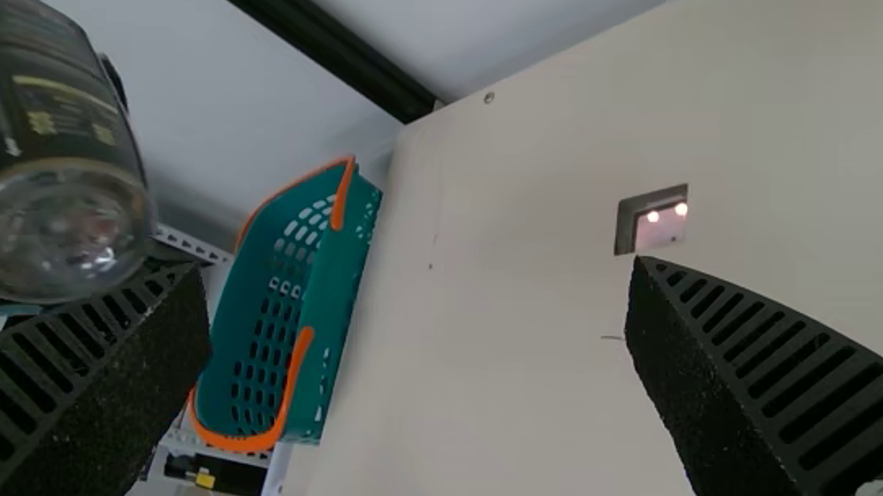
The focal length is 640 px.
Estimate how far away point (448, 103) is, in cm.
84.8
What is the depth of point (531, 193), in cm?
61.6
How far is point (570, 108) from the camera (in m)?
0.619
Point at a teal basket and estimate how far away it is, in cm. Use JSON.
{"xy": [263, 392], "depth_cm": 92.3}
